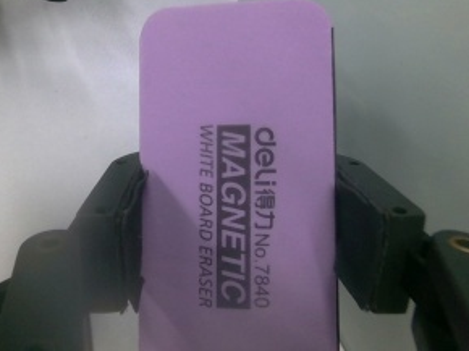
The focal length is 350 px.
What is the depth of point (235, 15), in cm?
8.9
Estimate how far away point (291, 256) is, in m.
0.086
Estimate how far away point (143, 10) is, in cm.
28.3
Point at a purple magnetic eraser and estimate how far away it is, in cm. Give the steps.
Position in the image: (238, 152)
Edges: (149, 175), (333, 175)
Size in pixels = 333 − 149 = 184 px
Physical size ≈ 4.6 cm
Distance from the camera = focal length × physical size / size in pixels = 350 × 4.6 / 184 = 8.7 cm
